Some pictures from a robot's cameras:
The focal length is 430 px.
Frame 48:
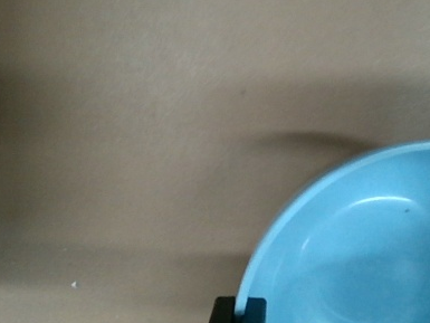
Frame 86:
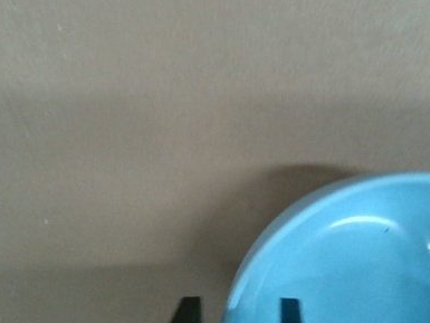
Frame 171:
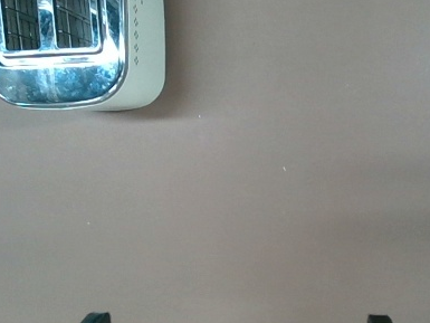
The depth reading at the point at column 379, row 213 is 59.3 centimetres.
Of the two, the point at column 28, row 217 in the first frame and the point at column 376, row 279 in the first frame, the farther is the point at column 28, row 217 in the first frame.
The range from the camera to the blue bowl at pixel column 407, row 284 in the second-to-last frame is 18.4 centimetres.
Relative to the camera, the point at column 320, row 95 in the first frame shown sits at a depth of 18.5 centimetres.
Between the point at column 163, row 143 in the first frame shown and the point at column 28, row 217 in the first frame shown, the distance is 7.2 centimetres.
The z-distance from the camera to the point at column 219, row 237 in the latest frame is 62.9 centimetres.
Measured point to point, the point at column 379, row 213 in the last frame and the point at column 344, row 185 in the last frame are 6.6 centimetres apart.
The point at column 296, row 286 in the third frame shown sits 62.0 centimetres from the camera.
